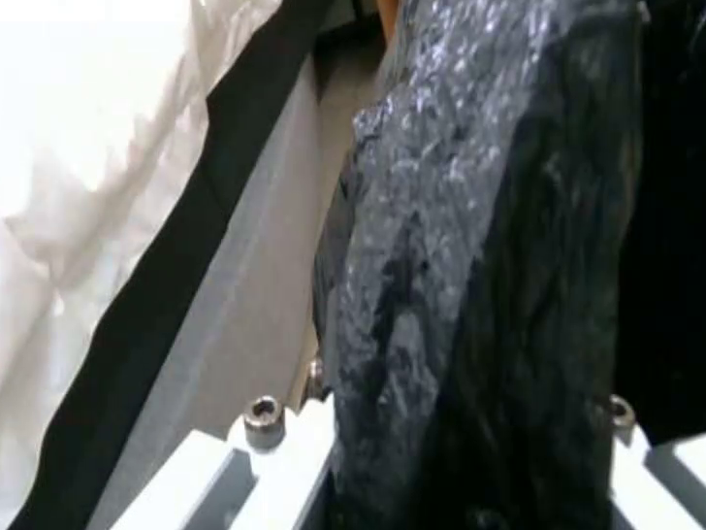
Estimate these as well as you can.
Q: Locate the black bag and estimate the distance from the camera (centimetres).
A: 477,296, 6.0 cm
